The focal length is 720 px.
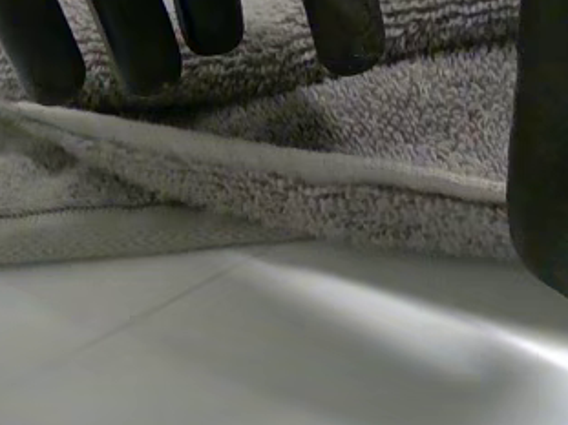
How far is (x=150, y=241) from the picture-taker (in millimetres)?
192

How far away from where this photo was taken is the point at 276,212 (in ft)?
0.609

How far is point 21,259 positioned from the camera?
0.198 meters

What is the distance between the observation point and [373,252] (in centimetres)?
18.9

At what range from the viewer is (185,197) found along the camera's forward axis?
0.194 meters

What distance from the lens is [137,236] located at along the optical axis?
0.631ft
